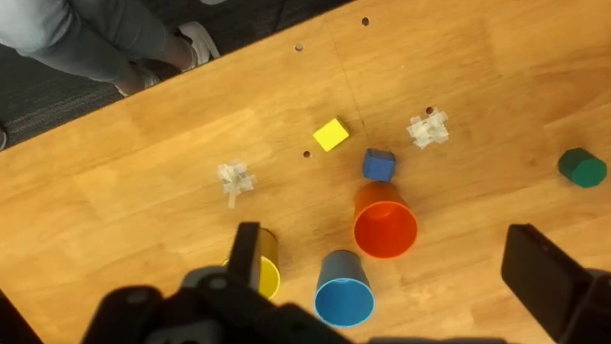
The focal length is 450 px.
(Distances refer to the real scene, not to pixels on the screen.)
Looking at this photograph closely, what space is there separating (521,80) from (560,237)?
0.748 ft

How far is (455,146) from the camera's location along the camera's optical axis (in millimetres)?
575

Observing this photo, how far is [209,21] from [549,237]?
1.062 metres

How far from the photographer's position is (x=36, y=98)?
4.785ft

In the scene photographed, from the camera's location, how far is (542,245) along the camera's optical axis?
140 millimetres

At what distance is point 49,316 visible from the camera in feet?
2.305

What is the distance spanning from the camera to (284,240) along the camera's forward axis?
63.4 centimetres

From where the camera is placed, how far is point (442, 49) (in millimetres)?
533

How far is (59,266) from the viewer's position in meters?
0.665

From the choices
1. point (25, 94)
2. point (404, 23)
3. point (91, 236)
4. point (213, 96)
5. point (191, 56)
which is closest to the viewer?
point (404, 23)

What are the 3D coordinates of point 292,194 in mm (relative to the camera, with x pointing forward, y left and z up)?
(607, 17, -30)

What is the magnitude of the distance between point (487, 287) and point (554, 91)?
0.284 metres

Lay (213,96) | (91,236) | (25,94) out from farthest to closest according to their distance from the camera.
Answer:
(25,94), (91,236), (213,96)

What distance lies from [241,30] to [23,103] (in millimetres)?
769

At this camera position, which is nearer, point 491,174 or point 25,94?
point 491,174

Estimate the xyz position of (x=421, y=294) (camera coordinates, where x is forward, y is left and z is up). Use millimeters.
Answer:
(661, -168, -178)

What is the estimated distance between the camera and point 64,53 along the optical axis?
2.519 feet

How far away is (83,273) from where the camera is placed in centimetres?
66.8

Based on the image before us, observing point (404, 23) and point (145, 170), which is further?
point (145, 170)

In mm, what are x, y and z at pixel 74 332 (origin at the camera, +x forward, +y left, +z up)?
(714, 371, -258)

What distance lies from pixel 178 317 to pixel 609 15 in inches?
22.94

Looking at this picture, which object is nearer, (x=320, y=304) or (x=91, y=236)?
(x=320, y=304)

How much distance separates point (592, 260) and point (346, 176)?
1.182 feet
